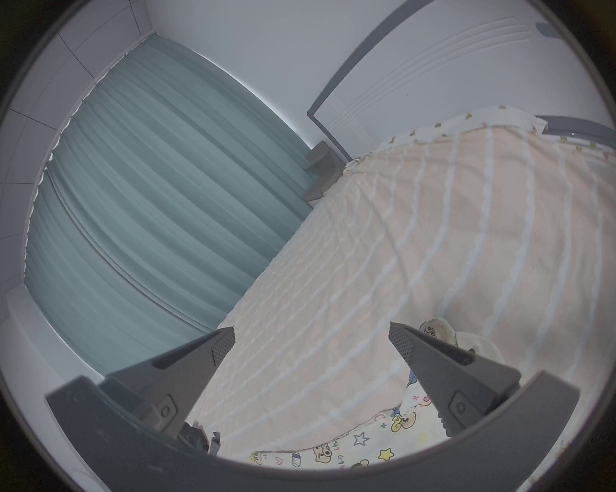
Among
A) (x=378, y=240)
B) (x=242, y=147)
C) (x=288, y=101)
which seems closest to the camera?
(x=378, y=240)

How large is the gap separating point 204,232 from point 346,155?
1133 mm

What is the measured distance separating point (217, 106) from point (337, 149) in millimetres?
990

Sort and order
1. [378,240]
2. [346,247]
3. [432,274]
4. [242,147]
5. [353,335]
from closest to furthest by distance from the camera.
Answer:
[432,274], [353,335], [378,240], [346,247], [242,147]

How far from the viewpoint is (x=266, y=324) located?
579 mm

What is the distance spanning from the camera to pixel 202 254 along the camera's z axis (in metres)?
1.108

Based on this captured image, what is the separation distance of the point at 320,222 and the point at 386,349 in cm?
61.7

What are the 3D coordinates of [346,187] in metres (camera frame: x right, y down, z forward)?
(0.146, -0.220, 0.597)

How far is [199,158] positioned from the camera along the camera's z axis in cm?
97.2

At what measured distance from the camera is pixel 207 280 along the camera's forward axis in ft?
3.776

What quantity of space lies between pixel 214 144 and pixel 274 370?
1.376m

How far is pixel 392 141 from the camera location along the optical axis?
0.533 meters

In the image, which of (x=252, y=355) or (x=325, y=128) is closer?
(x=252, y=355)

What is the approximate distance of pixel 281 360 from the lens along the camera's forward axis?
1.317 feet

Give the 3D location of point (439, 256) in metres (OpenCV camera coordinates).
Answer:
(0.242, 0.019, 0.255)

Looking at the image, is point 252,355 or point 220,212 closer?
point 252,355

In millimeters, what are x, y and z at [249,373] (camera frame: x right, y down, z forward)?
(-196, 430, 453)

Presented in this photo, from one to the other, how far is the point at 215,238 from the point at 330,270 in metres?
0.982

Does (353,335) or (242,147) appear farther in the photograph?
(242,147)

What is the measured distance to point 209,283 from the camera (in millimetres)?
1160

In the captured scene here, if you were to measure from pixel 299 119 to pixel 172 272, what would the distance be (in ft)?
4.807

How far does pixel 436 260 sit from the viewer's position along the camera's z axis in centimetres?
25.6

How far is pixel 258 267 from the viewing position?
4.215ft
